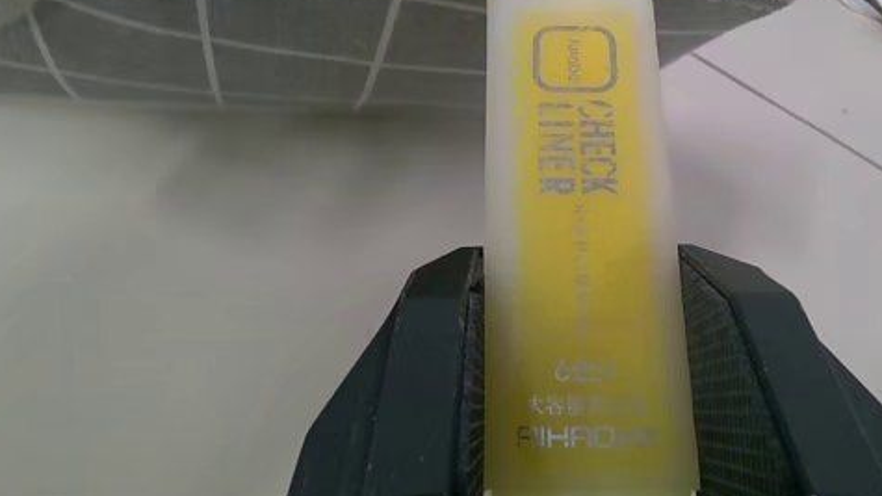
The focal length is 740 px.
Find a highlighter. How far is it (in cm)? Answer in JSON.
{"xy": [589, 415], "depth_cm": 8.2}
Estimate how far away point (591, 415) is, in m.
0.082
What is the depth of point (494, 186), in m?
0.095
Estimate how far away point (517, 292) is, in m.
0.087
